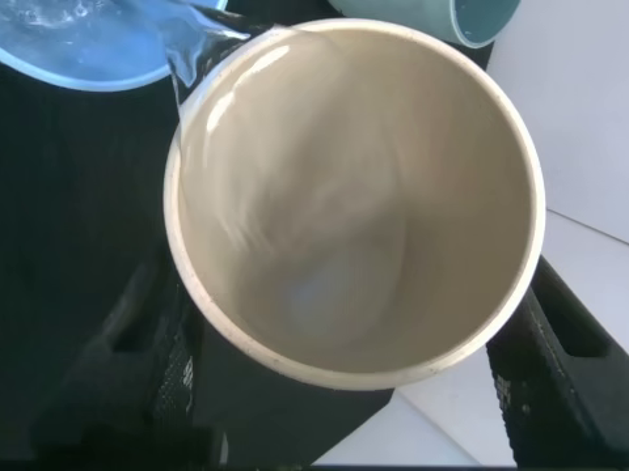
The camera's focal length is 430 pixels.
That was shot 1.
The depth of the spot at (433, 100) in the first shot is ten centimetres.
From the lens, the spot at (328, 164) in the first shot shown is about twelve centimetres away.
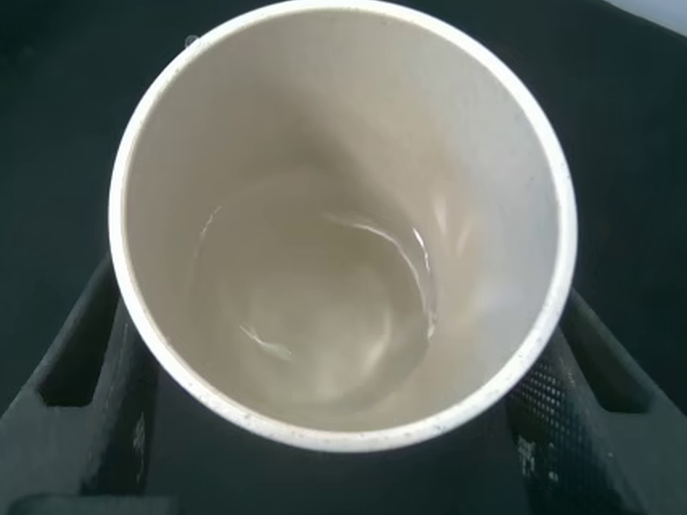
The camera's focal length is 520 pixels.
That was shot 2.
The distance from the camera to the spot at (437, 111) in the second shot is eleven centimetres.
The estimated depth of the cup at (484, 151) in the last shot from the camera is ten centimetres.
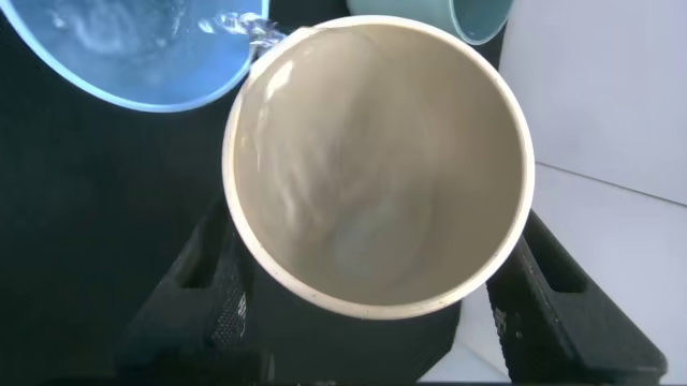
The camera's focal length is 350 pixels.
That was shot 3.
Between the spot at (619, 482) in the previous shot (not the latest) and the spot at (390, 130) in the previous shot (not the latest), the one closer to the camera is the spot at (619, 482) in the previous shot (not the latest).
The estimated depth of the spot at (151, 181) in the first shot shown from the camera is twenty-five centimetres.
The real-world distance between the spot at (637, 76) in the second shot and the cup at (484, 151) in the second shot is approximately twenty-seven centimetres.
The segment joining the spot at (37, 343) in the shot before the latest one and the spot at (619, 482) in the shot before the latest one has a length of twenty-four centimetres.
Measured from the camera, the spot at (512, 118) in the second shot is nine centimetres away.
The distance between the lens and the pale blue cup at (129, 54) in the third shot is nineteen centimetres.
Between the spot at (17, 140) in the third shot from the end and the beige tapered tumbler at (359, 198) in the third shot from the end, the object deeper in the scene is the spot at (17, 140) in the third shot from the end.
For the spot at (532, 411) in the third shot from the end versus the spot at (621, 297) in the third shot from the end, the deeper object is the spot at (621, 297) in the third shot from the end.
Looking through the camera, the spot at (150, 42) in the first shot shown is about fourteen centimetres away.
